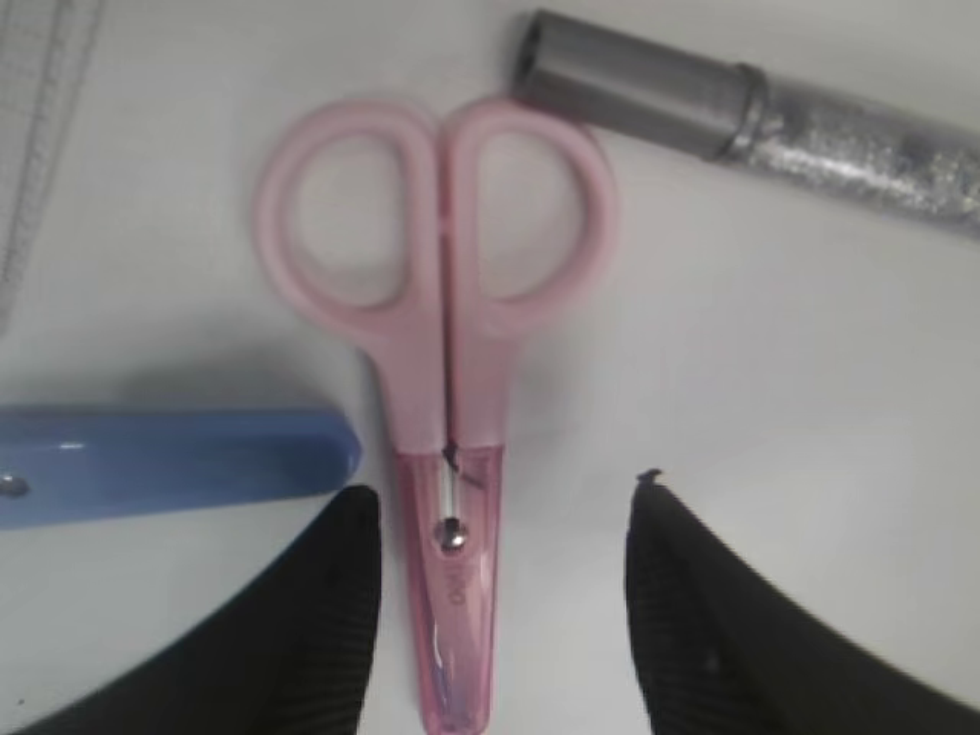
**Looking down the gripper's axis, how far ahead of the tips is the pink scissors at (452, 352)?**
0.013 m

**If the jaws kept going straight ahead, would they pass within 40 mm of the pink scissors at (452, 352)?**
yes

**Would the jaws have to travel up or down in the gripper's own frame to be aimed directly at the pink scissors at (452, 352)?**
up

